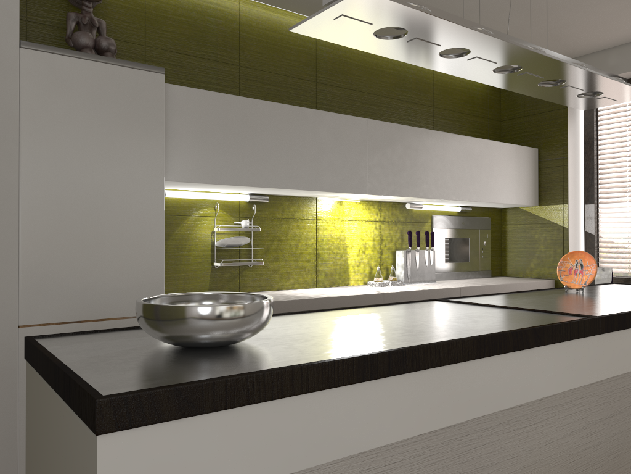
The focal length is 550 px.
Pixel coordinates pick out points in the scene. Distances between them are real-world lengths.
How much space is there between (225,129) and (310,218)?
2.93 feet

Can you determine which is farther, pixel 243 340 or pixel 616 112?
pixel 616 112

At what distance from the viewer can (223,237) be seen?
2.93 m

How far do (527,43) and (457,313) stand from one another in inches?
39.3

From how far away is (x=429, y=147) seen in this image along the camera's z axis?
3399mm

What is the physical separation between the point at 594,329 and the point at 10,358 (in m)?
1.94

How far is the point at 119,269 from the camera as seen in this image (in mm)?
2149

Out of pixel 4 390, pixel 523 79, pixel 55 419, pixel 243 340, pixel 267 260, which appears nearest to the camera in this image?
pixel 55 419

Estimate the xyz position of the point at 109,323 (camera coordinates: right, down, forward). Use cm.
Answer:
(-80, 34, 213)

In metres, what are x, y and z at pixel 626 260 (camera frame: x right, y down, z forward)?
(2.17, 0.16, 3.80)

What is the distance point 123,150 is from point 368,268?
1.84m

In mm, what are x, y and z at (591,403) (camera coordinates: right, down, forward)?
(1030, 620, 2041)

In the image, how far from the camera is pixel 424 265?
11.9ft

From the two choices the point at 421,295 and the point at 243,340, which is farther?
the point at 421,295

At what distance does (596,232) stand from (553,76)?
7.41 feet

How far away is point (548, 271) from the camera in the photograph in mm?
4051

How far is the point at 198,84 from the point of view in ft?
9.36

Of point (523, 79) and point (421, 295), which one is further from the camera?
point (421, 295)

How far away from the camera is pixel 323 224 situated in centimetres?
333

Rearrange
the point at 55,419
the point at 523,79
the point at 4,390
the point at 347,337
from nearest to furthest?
1. the point at 55,419
2. the point at 347,337
3. the point at 4,390
4. the point at 523,79

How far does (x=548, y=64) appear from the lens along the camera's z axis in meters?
1.92

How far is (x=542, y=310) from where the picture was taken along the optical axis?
71.8 inches

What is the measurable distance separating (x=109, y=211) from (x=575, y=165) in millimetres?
3301
